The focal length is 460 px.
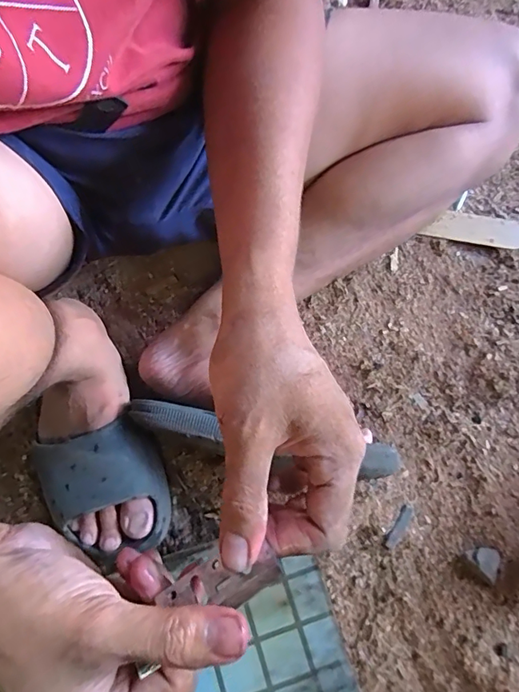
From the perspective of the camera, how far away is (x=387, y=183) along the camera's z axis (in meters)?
0.440

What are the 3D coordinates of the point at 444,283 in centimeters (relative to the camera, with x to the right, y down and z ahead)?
(23.1, -7.8, 57.0)

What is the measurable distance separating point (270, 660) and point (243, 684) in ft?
0.102

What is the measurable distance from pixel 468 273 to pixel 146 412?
424mm

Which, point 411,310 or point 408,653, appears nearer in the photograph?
point 408,653

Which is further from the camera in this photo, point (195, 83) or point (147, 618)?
point (195, 83)

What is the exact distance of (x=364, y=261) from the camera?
531 mm

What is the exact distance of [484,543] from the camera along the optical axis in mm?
470

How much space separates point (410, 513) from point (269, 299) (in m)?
0.352

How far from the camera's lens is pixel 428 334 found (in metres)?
0.552

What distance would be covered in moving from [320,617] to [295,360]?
309 mm

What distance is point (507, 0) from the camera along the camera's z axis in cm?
69.1

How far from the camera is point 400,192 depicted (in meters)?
0.445

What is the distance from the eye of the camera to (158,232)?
1.436ft

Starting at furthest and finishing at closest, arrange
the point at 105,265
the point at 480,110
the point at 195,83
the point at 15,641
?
the point at 105,265
the point at 480,110
the point at 195,83
the point at 15,641

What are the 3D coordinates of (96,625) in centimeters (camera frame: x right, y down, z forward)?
(-7.0, 12.1, 19.6)

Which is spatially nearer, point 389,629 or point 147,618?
point 147,618

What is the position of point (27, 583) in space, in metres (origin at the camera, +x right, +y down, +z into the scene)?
(-0.104, 0.106, 0.204)

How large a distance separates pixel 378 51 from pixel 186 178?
8.21 inches

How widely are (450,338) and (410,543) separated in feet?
0.785

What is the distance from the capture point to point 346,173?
442 millimetres

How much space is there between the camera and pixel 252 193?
272 millimetres

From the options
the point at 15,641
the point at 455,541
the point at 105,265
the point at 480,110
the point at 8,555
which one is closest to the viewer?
the point at 15,641
